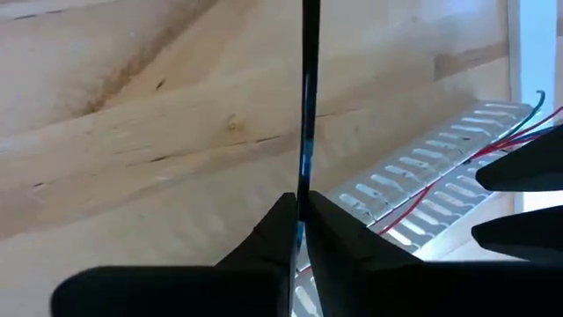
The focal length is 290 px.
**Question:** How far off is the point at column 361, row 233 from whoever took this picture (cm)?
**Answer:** Estimated at 7 centimeters.

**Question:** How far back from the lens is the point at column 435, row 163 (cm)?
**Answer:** Looks like 20 centimeters.

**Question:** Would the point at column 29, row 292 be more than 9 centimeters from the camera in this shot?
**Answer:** yes

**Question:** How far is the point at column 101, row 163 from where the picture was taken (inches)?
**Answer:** Roughly 6 inches.

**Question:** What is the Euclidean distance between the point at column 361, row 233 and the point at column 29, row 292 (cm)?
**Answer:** It's about 19 centimeters.

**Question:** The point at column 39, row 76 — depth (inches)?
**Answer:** I'd say 5 inches.

